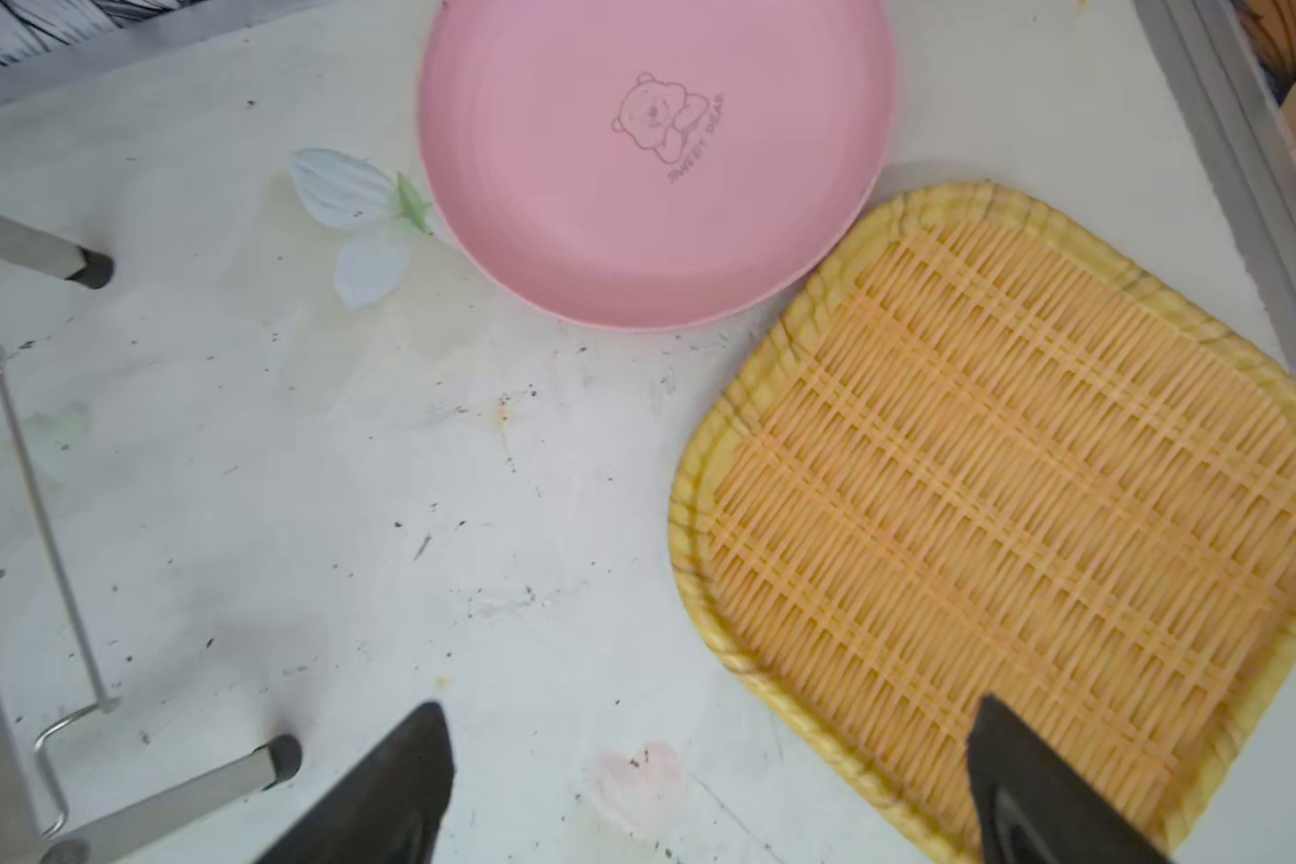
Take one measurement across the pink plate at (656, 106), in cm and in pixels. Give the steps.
True size: about 19.6 cm
Opposite edges: (419, 94), (893, 94)
Size in pixels = 893 - 419 = 474 px
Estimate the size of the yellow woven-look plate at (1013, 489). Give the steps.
True size: about 19.6 cm
Opposite edges: (839, 769), (1187, 301)
Size in pixels = sqrt((1187 - 839)^2 + (769 - 301)^2) = 583 px
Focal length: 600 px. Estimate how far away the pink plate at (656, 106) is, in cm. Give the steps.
Distance = focal length * true size / size in pixels = 600 * 19.6 / 474 = 24.8 cm
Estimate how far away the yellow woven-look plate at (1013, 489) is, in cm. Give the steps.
Distance = focal length * true size / size in pixels = 600 * 19.6 / 583 = 20.2 cm
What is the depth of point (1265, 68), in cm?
29.9
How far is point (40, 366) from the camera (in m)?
0.275
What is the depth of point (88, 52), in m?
0.317
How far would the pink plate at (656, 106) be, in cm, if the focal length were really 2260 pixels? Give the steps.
Distance = focal length * true size / size in pixels = 2260 * 19.6 / 474 = 93.5 cm
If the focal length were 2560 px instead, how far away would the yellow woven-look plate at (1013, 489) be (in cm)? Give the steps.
Distance = focal length * true size / size in pixels = 2560 * 19.6 / 583 = 86.1 cm
